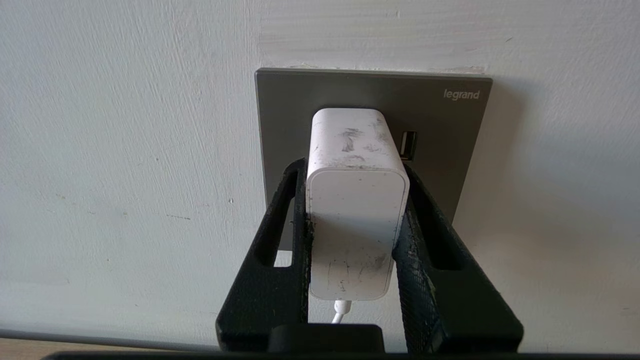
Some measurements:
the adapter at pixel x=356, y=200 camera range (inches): 3.8
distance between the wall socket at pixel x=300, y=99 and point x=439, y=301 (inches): 3.6
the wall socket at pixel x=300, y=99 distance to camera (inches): 5.1
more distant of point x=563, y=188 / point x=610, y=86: point x=563, y=188
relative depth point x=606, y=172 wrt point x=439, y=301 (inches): 3.2
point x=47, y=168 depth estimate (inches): 6.5
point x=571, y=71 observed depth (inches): 5.1
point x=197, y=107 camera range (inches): 5.7
